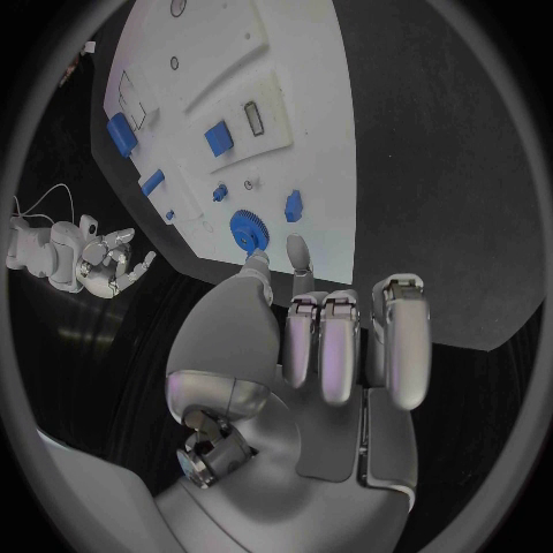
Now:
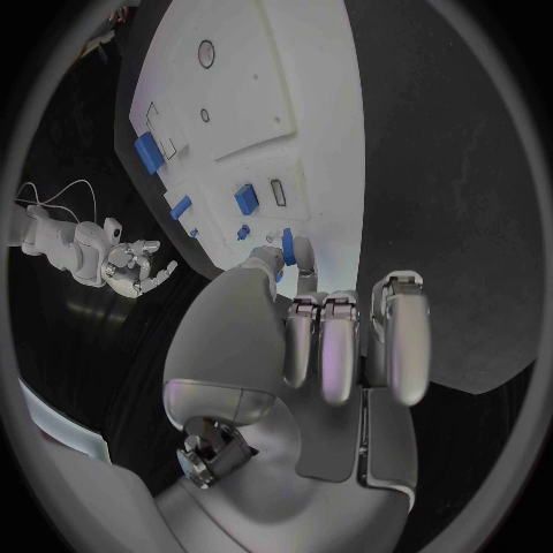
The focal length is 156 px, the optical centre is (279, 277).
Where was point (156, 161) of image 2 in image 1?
[127, 141]
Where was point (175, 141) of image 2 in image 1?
[145, 103]
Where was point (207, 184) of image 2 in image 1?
[179, 148]
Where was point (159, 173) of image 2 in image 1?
[132, 157]
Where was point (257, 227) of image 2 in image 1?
[234, 180]
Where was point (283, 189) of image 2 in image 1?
[259, 111]
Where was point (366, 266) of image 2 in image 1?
[366, 195]
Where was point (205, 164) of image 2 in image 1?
[176, 122]
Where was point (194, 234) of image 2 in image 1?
[170, 217]
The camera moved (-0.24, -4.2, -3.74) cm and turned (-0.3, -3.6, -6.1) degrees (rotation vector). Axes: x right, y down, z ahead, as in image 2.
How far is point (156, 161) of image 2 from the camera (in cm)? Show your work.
In image 1: (127, 141)
Lens distortion: too large to triangulate
Depth ≈ 19.0 cm
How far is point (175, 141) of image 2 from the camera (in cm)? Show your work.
In image 1: (145, 103)
Lens distortion: too large to triangulate
Depth ≈ 14.2 cm
